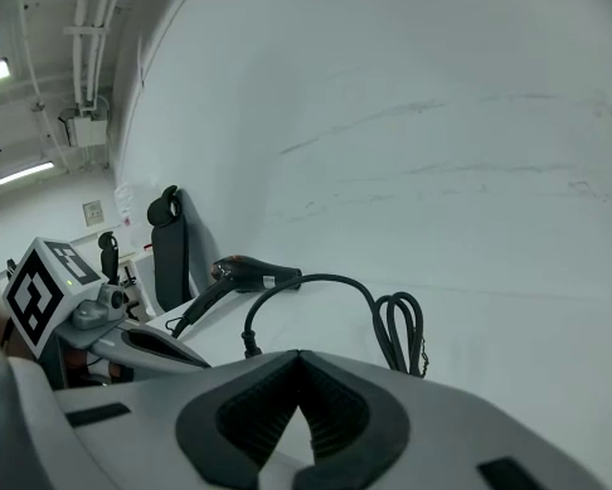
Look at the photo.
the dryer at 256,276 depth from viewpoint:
39.9 centimetres
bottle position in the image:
not found
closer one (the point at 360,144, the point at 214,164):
the point at 360,144
